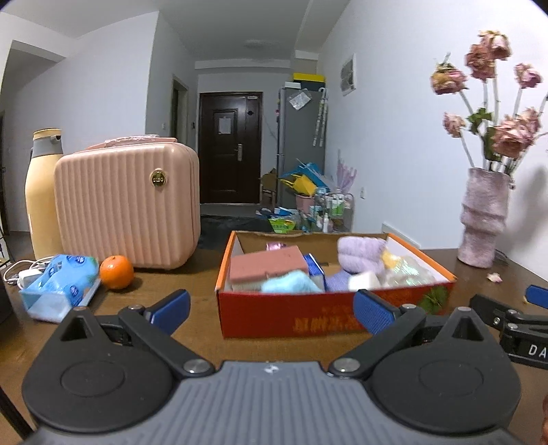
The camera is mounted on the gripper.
distance from the point at (x=66, y=294) to the point at (x=302, y=262)? Use inches.
13.1 in
I'd like the distance from the camera to the point at (x=84, y=272). Use inches.
12.7 in
Of the point at (x=164, y=205) and the point at (x=304, y=211), which sits deeper in the scene?
the point at (x=304, y=211)
Depth-wise, the point at (x=275, y=122) or the point at (x=449, y=320): which comes first?
the point at (x=449, y=320)
Range to the point at (x=66, y=294)? Use inches.
10.1 in
How far is the point at (x=302, y=262) from me, looking through this camera? Use inches.
13.3 in
Give me the direct distance from the point at (x=304, y=211) to the point at (x=275, y=122). Use inches.
100.4 in
How far is the point at (x=84, y=272) from the point at (x=164, y=205)? Use inches.
7.2 in
